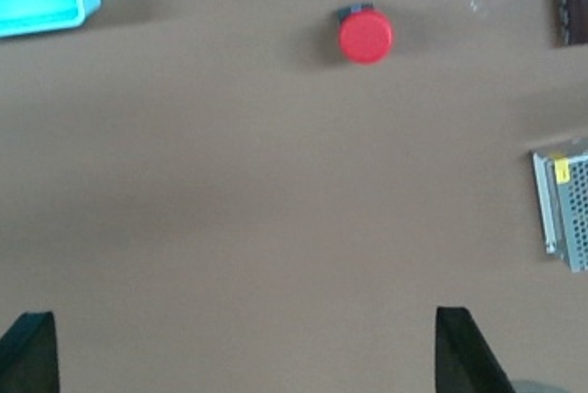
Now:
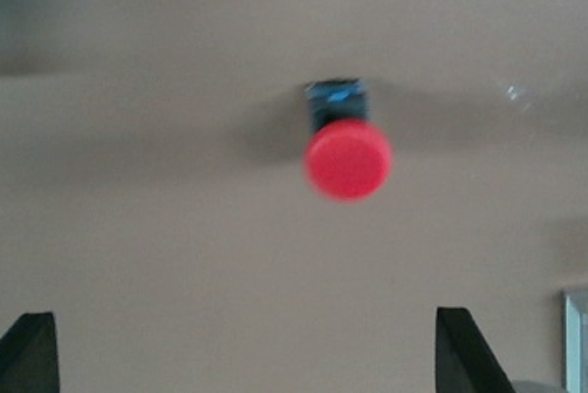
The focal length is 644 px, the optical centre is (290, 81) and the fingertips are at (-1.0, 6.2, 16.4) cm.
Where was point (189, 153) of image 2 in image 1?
[260, 63]
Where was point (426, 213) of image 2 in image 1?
[425, 98]
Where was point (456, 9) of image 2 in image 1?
out of view
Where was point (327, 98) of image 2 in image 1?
[348, 9]
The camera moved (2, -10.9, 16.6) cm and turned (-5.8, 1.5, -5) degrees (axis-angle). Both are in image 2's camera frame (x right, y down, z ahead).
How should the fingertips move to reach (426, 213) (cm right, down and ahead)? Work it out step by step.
Match in image 1: (425, 98)
Lens distortion: small
Corrected for the turn = (425, 98) rotated by (5.8, -1.5, 5) degrees = (409, 44)
Shift in y = 44 - 213 = -169 px
Pixels from centre = 44 - 81 = -37 px
Depth = (focal length · move down - pixels from centre · move ahead) / shift = (644 · (-10.9) - (-37) · 16.6) / (-169) = (-7019.6 - (-614.2)) / (-169) = -6405.4 / (-169) = 37.9 cm
Right of the camera = (x - centre x) · depth / focal length = (426 - 290) · 37.9 / 644 = 8.0 cm
Down from the camera = (y - centre y) · depth / focal length = (213 - 81) · 37.9 / 644 = 7.8 cm
Offset = (right, down, depth) - fingertips = (8.0, 7.8, 37.9) - (-1.0, 6.2, 16.4) = (9.0, 1.6, 21.5) cm
Between the fingers? no
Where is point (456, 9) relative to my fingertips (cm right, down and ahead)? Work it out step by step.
Match in image 1: out of view, so can't triangulate
Depth ≈ 34.4 cm
Right of the camera = (x - centre x) · depth / focal length = (456 - 290) · 34.4 / 644 = 8.9 cm
Down from the camera = (y - centre y) · depth / focal length = (9 - 81) · 34.4 / 644 = -3.8 cm
Offset = (right, down, depth) - fingertips = (8.9, -3.8, 34.4) - (-1.0, 6.2, 16.4) = (9.9, -10.0, 18.0) cm
Between the fingers? no
